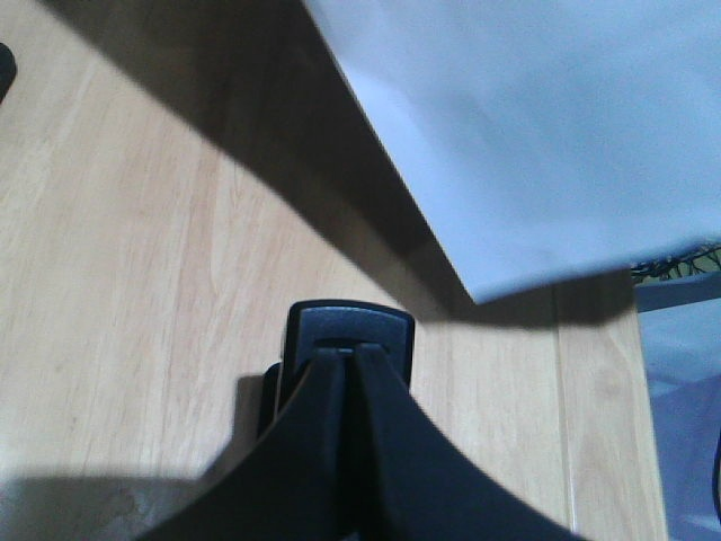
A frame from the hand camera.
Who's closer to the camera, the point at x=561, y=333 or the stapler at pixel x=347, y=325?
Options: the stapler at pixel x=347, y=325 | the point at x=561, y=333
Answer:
the stapler at pixel x=347, y=325
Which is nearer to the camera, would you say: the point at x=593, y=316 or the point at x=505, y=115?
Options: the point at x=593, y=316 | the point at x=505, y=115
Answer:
the point at x=505, y=115
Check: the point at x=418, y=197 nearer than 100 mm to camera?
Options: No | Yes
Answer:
No
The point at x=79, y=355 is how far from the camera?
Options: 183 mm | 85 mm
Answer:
183 mm
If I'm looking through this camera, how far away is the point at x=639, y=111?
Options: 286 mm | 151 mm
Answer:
151 mm
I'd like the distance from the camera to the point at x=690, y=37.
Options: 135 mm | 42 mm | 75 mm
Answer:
135 mm
